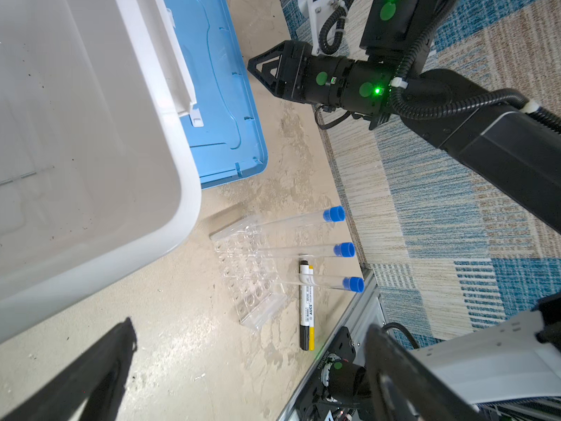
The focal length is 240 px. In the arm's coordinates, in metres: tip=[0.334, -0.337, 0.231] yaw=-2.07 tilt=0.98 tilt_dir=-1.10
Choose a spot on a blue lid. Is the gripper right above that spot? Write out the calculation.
Blue lid: at (333, 214)
Where the gripper would land: (114, 302)
Offset right in the image: about 0.171 m
Offset up in the image: about 0.084 m
Image right, in the arm's axes = (cos(yaw), sin(yaw)) = (cos(-2.07), sin(-2.07)) = (-0.479, -0.878)
Image up, in the arm's axes = (-sin(yaw), cos(yaw)) = (0.878, -0.479)
Move = offset right * image right + offset up * image up = 0.171 * (-0.479, -0.878) + 0.084 * (0.878, -0.479) = (-0.008, -0.190) m
New position = tip + move = (0.334, -0.337) + (-0.008, -0.190) = (0.326, -0.527) m
Length of the move = sqrt((-0.008)^2 + (-0.190)^2) = 0.190 m
Lined up (within 0.02 m)? 0.190 >= 0.02, so no
